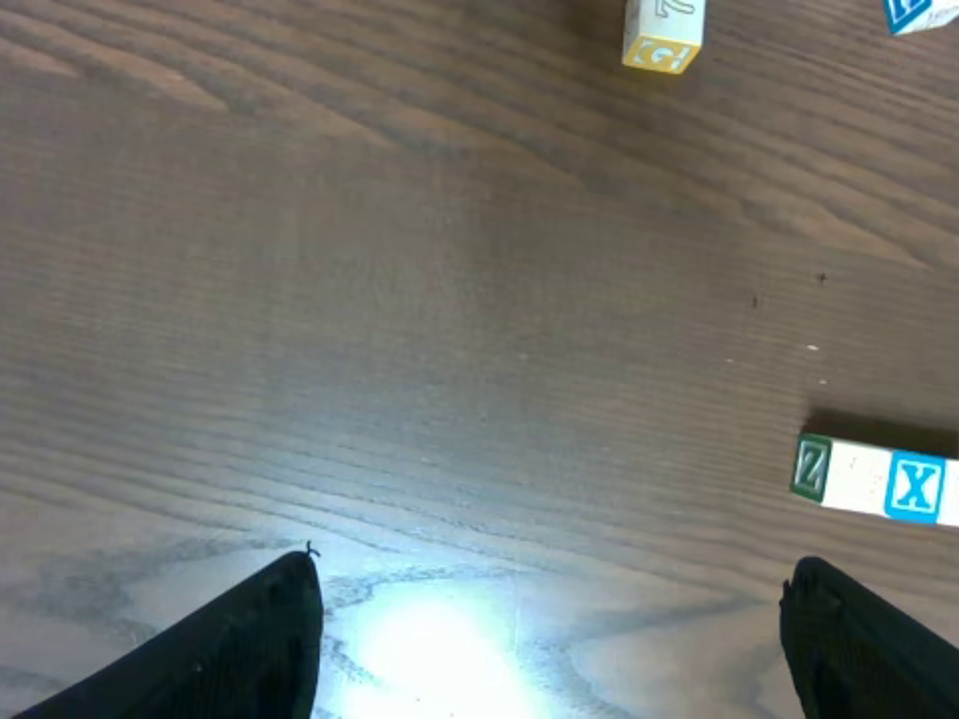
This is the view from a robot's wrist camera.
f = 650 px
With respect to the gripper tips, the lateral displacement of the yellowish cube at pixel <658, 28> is 45 millimetres to the right.
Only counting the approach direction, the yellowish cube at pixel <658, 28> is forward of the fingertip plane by 246 millimetres.
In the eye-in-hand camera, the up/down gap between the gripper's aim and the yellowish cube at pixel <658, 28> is 78 millimetres up.
